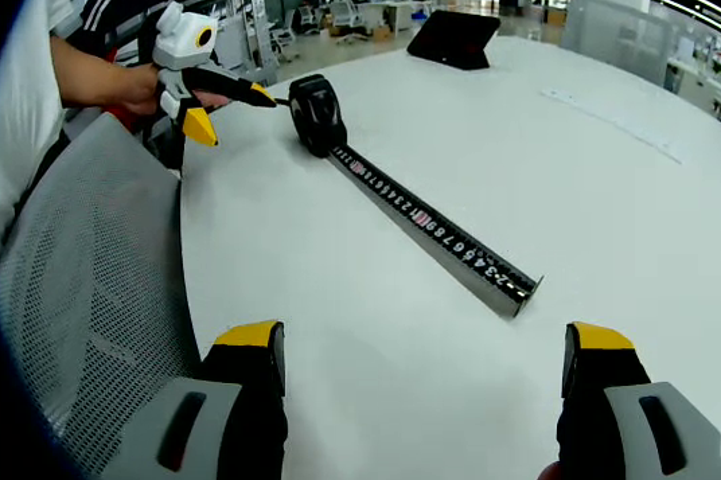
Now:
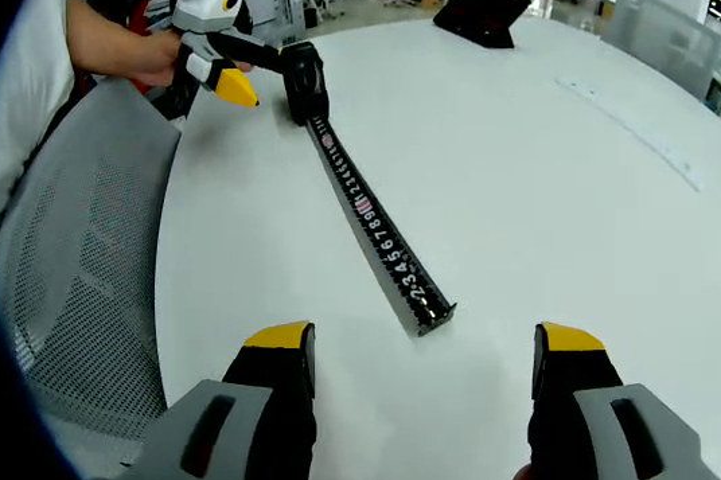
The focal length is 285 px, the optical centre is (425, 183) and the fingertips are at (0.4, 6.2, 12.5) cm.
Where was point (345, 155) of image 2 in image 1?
[384, 177]
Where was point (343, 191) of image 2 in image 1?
[395, 210]
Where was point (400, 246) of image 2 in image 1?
[472, 245]
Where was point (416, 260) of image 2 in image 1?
[491, 254]
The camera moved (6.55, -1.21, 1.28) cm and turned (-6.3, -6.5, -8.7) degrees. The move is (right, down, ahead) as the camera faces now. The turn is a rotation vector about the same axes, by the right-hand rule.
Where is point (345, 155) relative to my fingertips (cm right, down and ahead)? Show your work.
Match in image 1: (384, 177)
Lens distortion: small
Without the rotation = (384, 177) rotated by (6.3, 6.5, 8.7) degrees = (420, 142)
Disparity in x = 420 − 345 = 75 px
Pixels from centre = 420 − 425 = -5 px
Depth = (focal length × move right − pixels from centre × move ahead) ÷ disparity = (285 × 6.55 − (-5) × 1.28) ÷ 75 = (1866.75 − (-6.4)) ÷ 75 = 1873.15 ÷ 75 = 25.0 cm
Right of the camera ≈ -7.3 cm
Down from the camera ≈ -2.6 cm
Offset = (right, down, depth) − fingertips = (-7.3, -2.6, 25.0) − (0.4, 6.2, 12.5) = (-7.7, -8.8, 12.5) cm
Between the fingers? no
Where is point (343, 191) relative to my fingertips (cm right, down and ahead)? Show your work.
Match in image 1: (395, 210)
Lens distortion: small
Without the rotation = (395, 210) rotated by (6.3, 6.5, 8.7) degrees = (426, 176)
Disparity in x = 426 − 343 = 83 px
Pixels from centre = 426 − 425 = 1 px
Depth = (focal length × move right − pixels from centre × move ahead) ÷ disparity = (285 × 6.55 − 1 × 1.28) ÷ 83 = (1866.75 − 1.28) ÷ 83 = 1865.47 ÷ 83 = 22.5 cm
Right of the camera ≈ -6.7 cm
Down from the camera ≈ 0.6 cm
Offset = (right, down, depth) − fingertips = (-6.7, 0.6, 22.5) − (0.4, 6.2, 12.5) = (-7.1, -5.6, 10.0) cm
Between the fingers? no
